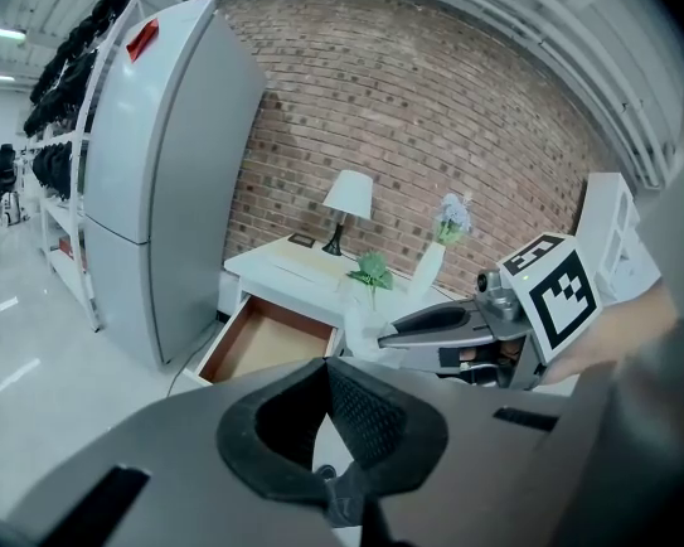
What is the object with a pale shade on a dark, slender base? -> It is a table lamp.
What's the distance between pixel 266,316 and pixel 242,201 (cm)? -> Around 71 cm
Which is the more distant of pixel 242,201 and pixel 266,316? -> Pixel 242,201
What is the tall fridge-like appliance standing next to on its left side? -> A white shelving rack.
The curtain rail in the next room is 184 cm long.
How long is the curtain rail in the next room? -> 184 cm.
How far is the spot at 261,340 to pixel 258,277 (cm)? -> Around 25 cm
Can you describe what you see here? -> I see a white table with an open drawer, a lamp and some plants by a brick wall, with a tall pale fridge to the left and two grippers, one held by a person, in front.
